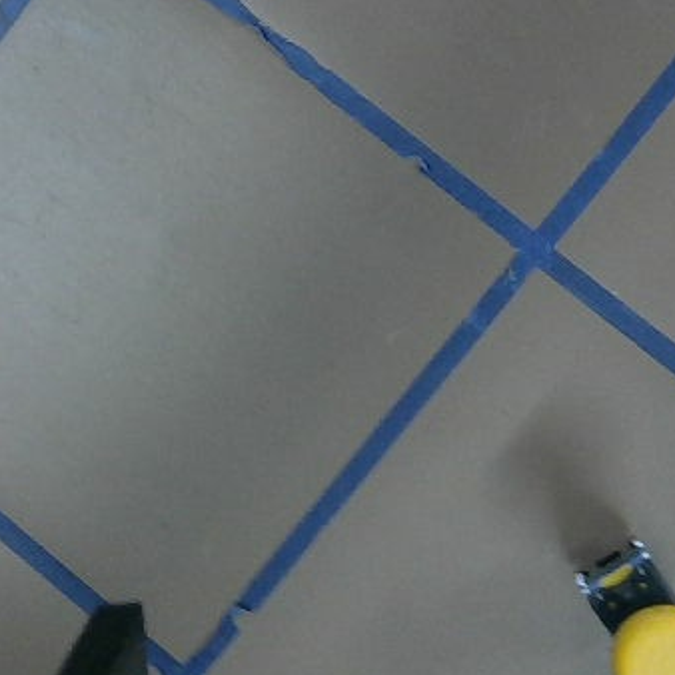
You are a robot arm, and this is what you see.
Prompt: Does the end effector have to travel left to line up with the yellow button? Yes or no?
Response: No.

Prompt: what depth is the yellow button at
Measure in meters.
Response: 0.322 metres.

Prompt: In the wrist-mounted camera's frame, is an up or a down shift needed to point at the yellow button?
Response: Down.

